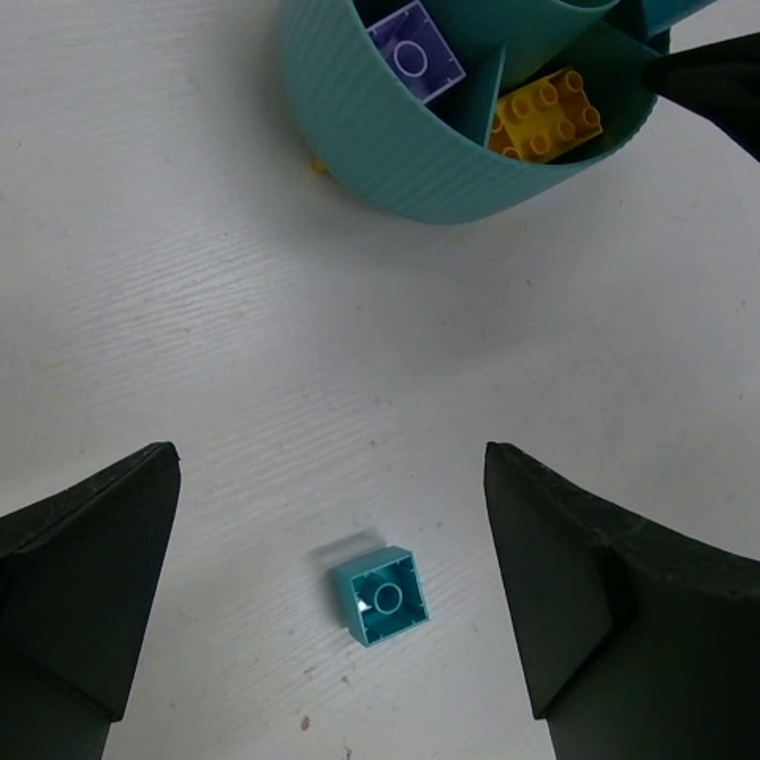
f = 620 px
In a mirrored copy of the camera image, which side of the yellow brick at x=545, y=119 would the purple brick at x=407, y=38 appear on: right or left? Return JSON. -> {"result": "right"}
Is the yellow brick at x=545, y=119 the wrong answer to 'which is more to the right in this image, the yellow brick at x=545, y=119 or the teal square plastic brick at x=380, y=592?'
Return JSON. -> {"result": "no"}
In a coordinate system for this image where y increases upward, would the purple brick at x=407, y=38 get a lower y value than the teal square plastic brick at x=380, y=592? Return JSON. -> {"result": "no"}
